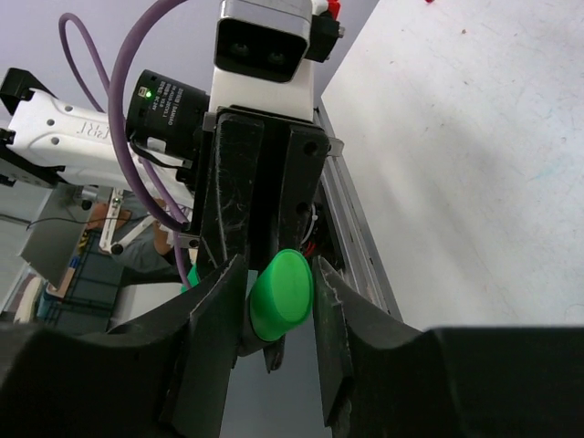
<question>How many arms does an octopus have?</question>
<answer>An octopus has eight arms.</answer>
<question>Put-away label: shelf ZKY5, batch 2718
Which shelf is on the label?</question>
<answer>ZKY5</answer>
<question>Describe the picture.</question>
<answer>Black gripper fingers hold a bright green rounded object near another robot arm with a purple cable, beside a pale tabletop.</answer>
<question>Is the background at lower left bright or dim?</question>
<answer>Fairly dim</answer>
<question>farther from camera: the green cap @ column 281, row 294 than the spot at column 349, row 393? Reply YES or NO.</question>
<answer>YES</answer>
